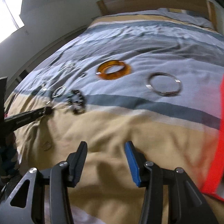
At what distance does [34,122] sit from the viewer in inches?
8.64

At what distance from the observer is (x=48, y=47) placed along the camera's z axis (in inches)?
44.36

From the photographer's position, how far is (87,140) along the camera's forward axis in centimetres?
14.8

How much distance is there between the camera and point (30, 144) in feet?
0.585

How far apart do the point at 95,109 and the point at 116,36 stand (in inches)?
19.43

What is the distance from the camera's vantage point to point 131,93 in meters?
0.183

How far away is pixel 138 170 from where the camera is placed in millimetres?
68

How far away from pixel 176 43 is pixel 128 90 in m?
0.323

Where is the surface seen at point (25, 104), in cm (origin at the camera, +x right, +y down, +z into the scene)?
(-32.7, -3.4, 30.4)

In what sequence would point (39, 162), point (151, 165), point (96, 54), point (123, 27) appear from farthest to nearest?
point (123, 27)
point (96, 54)
point (39, 162)
point (151, 165)

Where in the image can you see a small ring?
[47,145]

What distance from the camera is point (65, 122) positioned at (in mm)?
190

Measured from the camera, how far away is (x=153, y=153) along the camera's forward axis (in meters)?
0.110

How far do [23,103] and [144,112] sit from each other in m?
0.457

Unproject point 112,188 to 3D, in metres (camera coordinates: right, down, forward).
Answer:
(0.002, 0.085, 0.097)

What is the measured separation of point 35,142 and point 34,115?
0.061m

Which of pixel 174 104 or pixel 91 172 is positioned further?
pixel 174 104

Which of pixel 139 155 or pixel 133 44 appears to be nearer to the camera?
pixel 139 155
